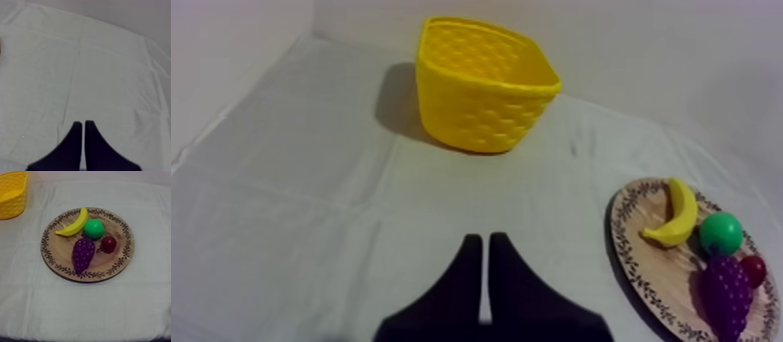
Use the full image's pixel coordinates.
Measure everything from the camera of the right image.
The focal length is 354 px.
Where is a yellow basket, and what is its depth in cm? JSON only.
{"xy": [485, 87], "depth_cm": 38.9}
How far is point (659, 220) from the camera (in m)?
0.458
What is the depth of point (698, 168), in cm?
62.3
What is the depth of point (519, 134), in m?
0.467
